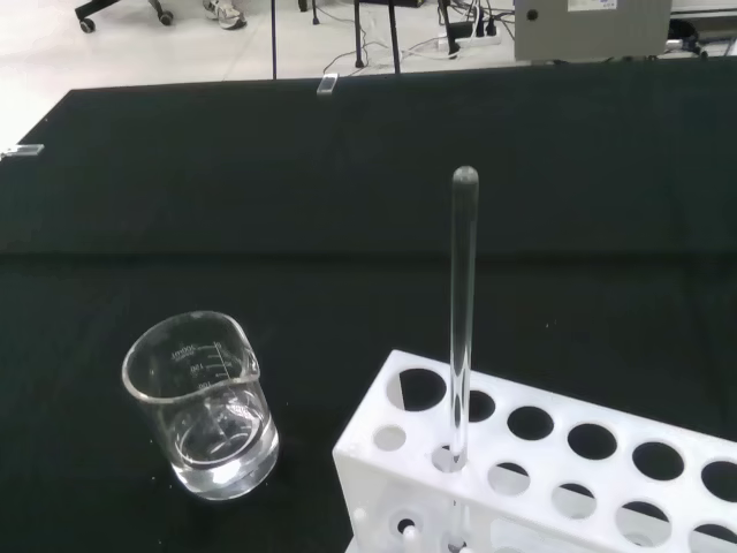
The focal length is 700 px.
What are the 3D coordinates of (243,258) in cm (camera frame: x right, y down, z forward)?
(-11.0, -1.6, 60.2)

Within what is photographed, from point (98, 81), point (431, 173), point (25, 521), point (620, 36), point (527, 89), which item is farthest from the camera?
point (98, 81)

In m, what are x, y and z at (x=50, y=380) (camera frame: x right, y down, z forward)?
(-0.237, 0.076, 0.523)

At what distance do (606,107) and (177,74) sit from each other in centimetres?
236.6

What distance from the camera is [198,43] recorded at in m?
2.97

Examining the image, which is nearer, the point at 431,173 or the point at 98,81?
the point at 431,173

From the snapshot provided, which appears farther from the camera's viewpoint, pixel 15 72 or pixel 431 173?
pixel 15 72

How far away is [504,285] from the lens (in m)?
0.54

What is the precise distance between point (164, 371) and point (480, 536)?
20.6cm

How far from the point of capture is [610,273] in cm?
53.1

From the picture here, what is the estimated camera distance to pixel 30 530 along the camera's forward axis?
1.404 ft

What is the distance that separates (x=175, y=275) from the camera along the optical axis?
597 millimetres

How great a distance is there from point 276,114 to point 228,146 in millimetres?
77

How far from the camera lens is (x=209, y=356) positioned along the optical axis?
43.1 cm

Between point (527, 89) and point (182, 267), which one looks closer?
point (182, 267)

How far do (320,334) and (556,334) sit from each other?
6.68 inches

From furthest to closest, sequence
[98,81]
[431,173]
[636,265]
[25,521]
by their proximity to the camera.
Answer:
[98,81], [431,173], [636,265], [25,521]

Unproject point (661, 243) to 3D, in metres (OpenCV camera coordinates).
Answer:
(0.224, -0.026, 0.548)

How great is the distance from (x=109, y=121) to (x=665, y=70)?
2.053 ft

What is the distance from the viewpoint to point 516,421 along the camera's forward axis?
351 millimetres

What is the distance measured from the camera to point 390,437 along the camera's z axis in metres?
0.34

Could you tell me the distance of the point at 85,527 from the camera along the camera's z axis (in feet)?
1.40

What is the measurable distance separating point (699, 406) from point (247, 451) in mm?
274
